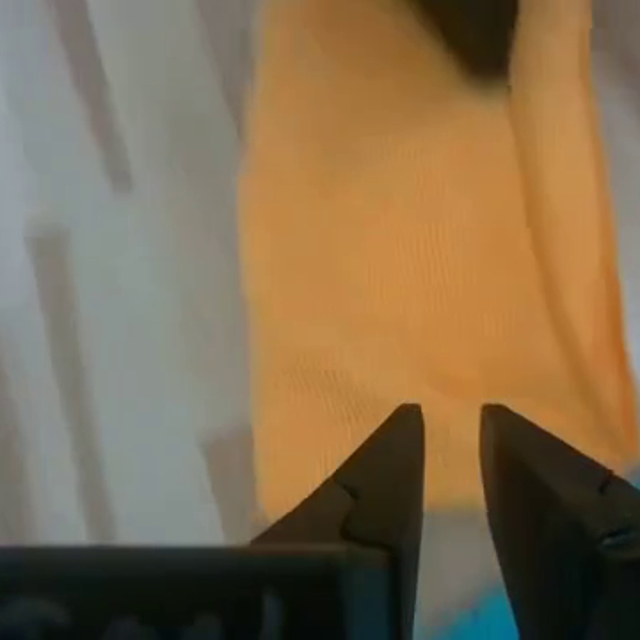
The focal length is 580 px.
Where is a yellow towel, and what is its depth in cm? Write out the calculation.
Location: (431, 260)
Endpoints: (244, 261), (611, 236)
Apparent size = sqrt((611 - 244)**2 + (261 - 236)**2) = 368 px
Real size ~ 12.1 cm
Depth = focal length * real size / apparent size = 580 * 12.1 / 368 = 19.1 cm
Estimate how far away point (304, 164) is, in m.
0.20
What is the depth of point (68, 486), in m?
0.19
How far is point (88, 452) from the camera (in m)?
0.19
